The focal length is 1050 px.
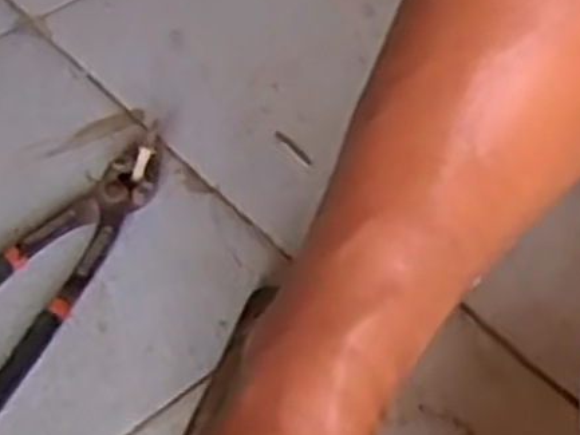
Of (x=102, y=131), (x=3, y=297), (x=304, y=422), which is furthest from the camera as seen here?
(x=102, y=131)

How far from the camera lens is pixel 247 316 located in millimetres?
582

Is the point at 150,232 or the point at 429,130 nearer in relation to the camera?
the point at 429,130

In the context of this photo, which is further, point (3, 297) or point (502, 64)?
point (3, 297)

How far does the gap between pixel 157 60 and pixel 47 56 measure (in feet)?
0.25

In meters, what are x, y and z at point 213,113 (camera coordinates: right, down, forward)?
(-0.051, -0.070, 0.702)

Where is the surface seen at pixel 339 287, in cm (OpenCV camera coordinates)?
(1.6, 2.2, 33.5)

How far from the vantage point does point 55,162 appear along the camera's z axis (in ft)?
2.17

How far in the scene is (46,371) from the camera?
1.861 ft

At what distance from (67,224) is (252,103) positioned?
164mm

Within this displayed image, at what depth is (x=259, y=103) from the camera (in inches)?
27.91

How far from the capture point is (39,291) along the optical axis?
59.8cm

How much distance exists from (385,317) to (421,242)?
2.7 centimetres

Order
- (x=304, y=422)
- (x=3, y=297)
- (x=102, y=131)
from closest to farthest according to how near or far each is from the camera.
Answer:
(x=304, y=422) → (x=3, y=297) → (x=102, y=131)

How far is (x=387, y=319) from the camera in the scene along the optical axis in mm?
333

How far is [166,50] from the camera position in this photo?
2.396 ft

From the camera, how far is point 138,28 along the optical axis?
29.29 inches

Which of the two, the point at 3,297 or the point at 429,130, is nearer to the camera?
the point at 429,130

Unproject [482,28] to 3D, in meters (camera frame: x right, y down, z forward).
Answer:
(0.060, -0.059, 0.330)

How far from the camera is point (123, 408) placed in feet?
1.82

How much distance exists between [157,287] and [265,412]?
0.28 m

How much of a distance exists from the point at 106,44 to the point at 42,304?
0.22 metres

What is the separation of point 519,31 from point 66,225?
353 millimetres
